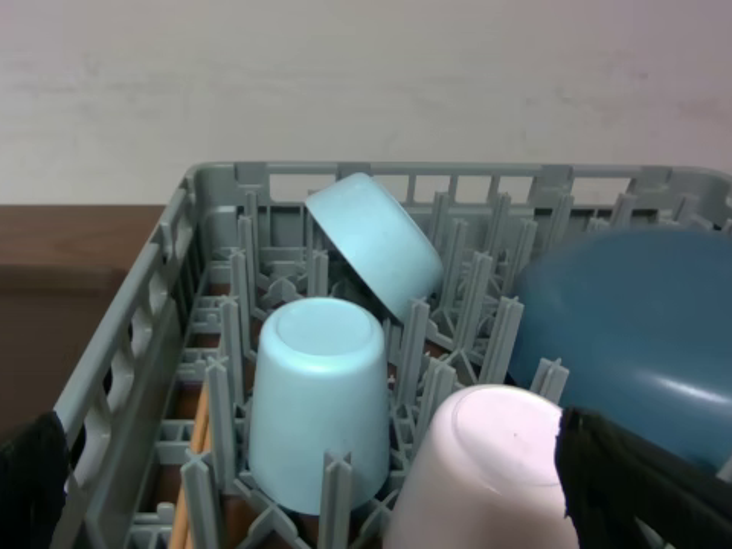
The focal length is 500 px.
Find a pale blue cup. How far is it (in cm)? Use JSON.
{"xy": [322, 365], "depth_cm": 20.4}
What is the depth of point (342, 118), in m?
0.56
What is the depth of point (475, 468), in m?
0.17
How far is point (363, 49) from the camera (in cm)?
52.8
